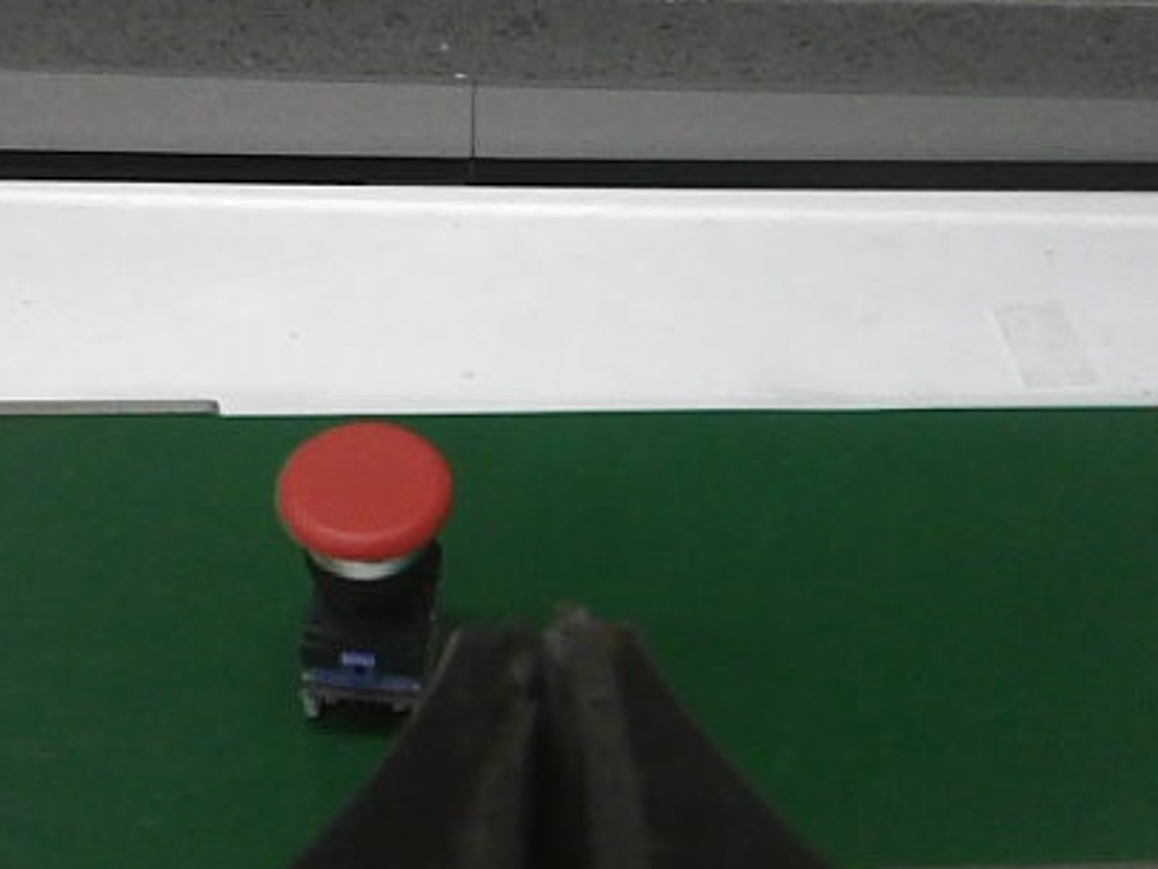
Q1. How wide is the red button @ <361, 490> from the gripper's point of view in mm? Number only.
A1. 39

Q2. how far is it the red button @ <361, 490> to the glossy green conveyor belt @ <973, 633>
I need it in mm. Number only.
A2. 168

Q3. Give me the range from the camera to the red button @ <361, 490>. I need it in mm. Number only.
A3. 318

